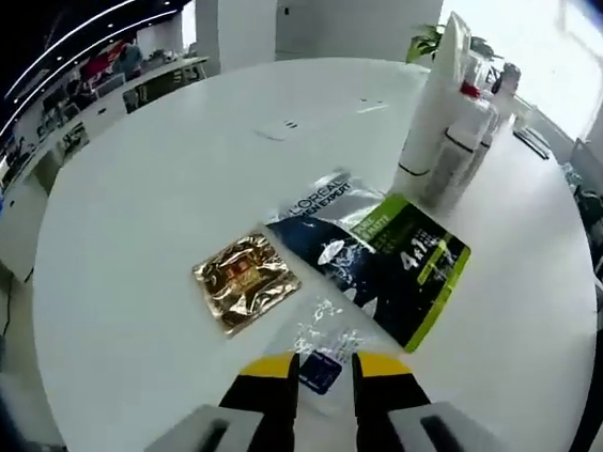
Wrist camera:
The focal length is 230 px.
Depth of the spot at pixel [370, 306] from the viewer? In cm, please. About 13.4 cm.
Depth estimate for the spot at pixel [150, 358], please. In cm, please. About 11.2 cm.
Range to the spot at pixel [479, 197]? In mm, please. About 218 mm.
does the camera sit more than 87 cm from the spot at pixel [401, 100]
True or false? False.
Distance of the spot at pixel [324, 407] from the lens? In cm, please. About 9.8 cm.
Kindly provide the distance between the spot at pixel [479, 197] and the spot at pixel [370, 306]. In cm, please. About 21.7 cm.
